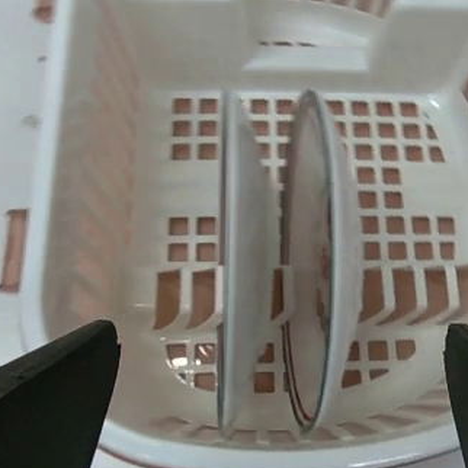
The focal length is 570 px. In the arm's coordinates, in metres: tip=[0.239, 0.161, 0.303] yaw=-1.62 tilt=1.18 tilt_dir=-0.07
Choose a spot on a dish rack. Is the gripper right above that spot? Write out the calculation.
Dish rack: at (438, 34)
Where the gripper would land: (276, 407)
Offset right in the image ≈ 0.121 m
Offset up in the image ≈ 0.277 m
Image right, in the arm's axes = (cos(yaw), sin(yaw)) = (cos(-1.62), sin(-1.62)) = (-0.049, -0.999)
Image up, in the arm's axes = (-sin(yaw), cos(yaw)) = (0.999, -0.049)
Move = offset right × image right + offset up × image up = 0.121 × (-0.049, -0.999) + 0.277 × (0.999, -0.049) = (0.271, -0.134) m
Goal = tip + move = (0.239, 0.161) + (0.271, -0.134) = (0.510, 0.027) m
Distance to move = √(0.271² + (-0.134)²) = 0.302 m
Lined up (within 0.02 m)? 0.302 ≥ 0.02, so no
